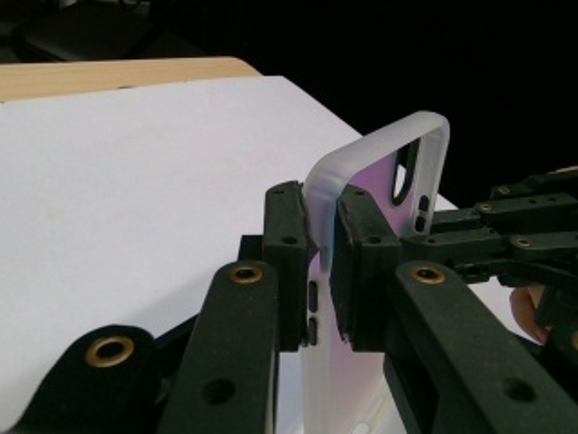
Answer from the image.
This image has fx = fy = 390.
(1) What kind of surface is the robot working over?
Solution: It is working over a light wooden table with a plain white covering on top.
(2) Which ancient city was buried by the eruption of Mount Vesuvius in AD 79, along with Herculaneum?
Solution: Pompeii
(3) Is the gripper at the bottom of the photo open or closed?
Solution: Closed on an object
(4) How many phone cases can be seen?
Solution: One
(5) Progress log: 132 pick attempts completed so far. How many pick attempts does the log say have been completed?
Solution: The log says 132 pick attempts have been completed.
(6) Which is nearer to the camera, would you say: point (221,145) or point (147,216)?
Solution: point (147,216)
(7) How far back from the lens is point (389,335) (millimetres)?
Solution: 77
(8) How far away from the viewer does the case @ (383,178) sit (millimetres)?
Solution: 143
